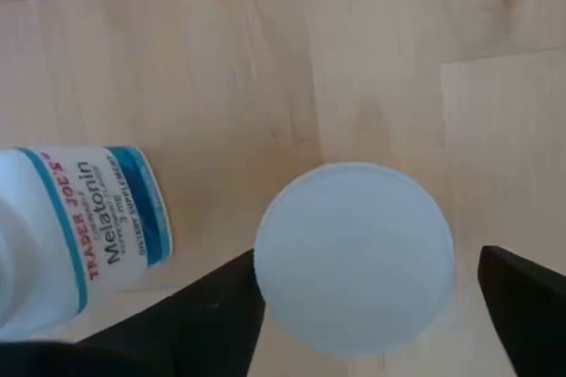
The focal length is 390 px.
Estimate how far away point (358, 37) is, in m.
0.142
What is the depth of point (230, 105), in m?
0.148
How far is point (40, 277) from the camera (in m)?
0.094
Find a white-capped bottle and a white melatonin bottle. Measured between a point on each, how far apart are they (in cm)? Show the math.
White-capped bottle: at (354, 259), depth ≈ 8.6 cm
White melatonin bottle: at (51, 234), depth ≈ 9.7 cm
Offset across the image ≈ 7.6 cm
Depth offset = 9.7 - 8.6 = 1.1 cm
Straight-line distance = √(offset across the image² + depth offset²) = √(7.6² + 1.1²) = 7.7 cm
